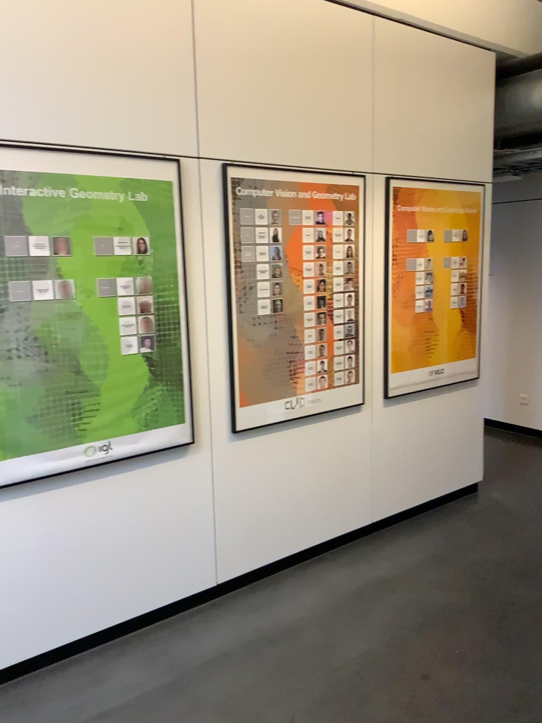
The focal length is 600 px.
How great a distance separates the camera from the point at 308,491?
3369mm

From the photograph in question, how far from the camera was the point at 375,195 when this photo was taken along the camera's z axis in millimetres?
3420

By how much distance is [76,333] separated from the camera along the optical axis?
2447 mm

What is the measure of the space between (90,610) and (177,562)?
0.45 metres

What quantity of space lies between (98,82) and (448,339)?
2.62 m

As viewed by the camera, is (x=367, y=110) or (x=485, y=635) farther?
(x=367, y=110)

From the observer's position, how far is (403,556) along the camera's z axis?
3.41 m

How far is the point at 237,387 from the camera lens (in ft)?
9.75

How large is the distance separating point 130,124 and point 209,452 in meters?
1.53

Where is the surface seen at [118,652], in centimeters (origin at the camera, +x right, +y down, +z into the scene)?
(-66, 130, 262)

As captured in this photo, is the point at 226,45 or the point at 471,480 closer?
the point at 226,45

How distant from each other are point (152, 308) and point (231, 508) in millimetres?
1124

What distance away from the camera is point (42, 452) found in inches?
95.4

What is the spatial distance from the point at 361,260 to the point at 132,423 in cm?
159

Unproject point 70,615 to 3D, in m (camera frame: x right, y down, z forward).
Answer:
(-0.86, 1.13, 2.60)

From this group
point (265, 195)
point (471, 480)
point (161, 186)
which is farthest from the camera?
point (471, 480)

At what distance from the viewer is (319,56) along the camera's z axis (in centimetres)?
309

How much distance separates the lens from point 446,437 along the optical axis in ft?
13.4

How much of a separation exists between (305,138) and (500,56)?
6.51 ft

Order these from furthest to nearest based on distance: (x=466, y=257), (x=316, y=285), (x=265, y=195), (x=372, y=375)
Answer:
1. (x=466, y=257)
2. (x=372, y=375)
3. (x=316, y=285)
4. (x=265, y=195)

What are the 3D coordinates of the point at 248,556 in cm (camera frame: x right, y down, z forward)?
(-11, 107, 317)

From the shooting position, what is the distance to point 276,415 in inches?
124

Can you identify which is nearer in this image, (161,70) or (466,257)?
(161,70)
